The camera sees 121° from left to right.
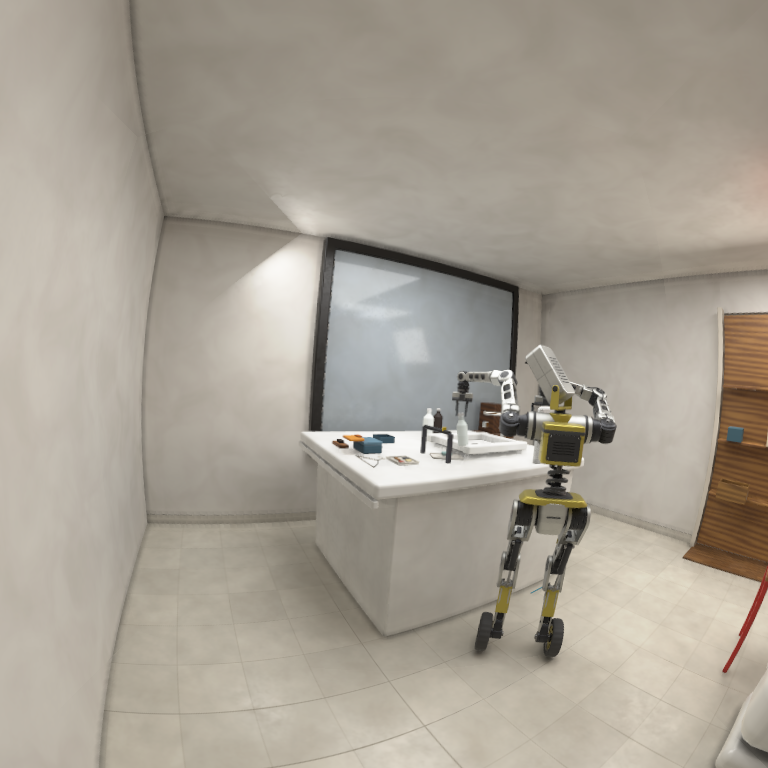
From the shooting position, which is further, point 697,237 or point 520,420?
point 697,237

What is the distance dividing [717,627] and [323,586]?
251.8cm

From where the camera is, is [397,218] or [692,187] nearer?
[692,187]

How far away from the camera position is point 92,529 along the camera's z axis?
1143 mm

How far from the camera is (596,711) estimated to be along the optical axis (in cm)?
90.0

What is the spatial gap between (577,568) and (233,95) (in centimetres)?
353.6

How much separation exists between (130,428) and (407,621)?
208.6 cm

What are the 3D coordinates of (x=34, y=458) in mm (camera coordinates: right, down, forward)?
(-1022, 218, 702)

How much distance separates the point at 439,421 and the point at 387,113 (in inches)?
84.29

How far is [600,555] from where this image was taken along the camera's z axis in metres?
2.390

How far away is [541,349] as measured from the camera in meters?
1.485

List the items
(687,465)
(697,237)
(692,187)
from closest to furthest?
1. (692,187)
2. (697,237)
3. (687,465)

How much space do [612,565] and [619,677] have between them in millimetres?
1308

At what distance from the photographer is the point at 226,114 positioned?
126.1 centimetres

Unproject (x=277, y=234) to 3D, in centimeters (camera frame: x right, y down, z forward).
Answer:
(-89.4, -125.5, 280.1)

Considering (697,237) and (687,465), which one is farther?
(687,465)

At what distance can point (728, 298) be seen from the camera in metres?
2.156

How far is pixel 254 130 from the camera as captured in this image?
141.9 cm

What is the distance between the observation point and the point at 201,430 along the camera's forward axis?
262.4 cm

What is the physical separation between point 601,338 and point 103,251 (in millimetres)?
4273

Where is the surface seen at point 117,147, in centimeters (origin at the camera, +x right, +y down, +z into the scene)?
(-110.3, -97.9, 99.7)

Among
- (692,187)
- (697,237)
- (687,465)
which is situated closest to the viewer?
(692,187)

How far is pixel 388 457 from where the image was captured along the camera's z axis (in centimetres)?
187.8
